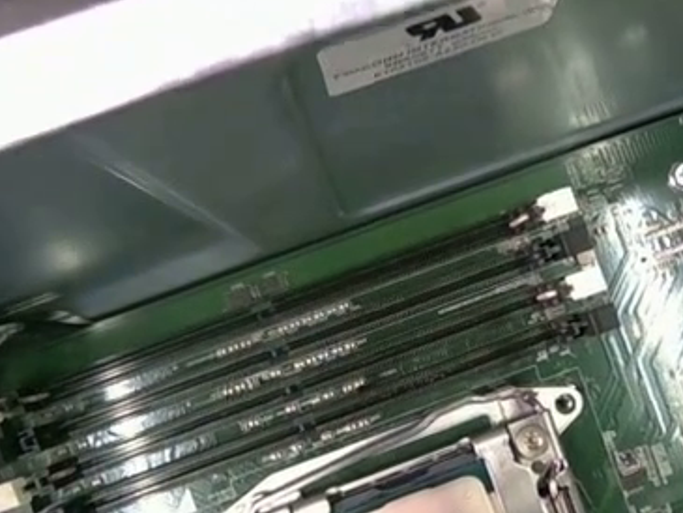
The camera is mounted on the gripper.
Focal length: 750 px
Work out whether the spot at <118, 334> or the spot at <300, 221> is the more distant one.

spot at <118, 334>

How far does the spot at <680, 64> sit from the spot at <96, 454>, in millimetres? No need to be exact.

165

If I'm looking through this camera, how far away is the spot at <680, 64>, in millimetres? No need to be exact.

144

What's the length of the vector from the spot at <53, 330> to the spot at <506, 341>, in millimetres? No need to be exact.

116

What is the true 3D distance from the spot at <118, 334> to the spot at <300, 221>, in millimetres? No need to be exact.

63

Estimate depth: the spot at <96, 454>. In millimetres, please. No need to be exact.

194

